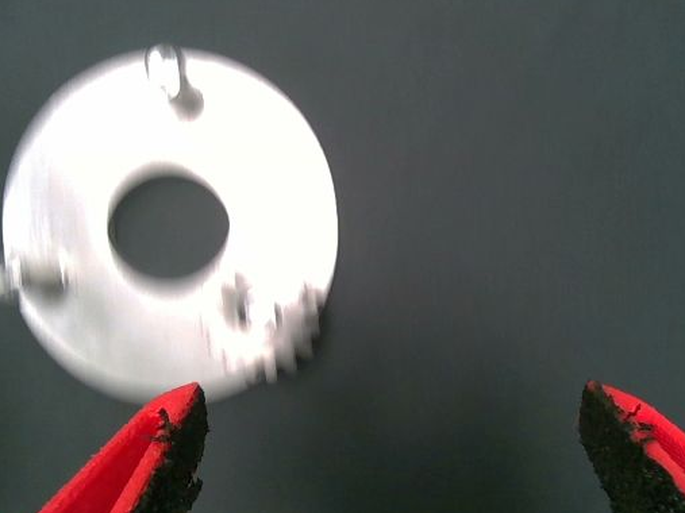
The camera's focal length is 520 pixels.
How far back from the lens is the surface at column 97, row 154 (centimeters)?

About 21.3 cm

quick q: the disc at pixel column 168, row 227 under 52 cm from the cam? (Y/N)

Y

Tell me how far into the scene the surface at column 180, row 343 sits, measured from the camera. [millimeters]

About 208 mm

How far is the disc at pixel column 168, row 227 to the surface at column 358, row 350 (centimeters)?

About 9.4 cm

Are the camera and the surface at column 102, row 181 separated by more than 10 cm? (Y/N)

Y

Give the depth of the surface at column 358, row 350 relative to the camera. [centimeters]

About 21.5 cm

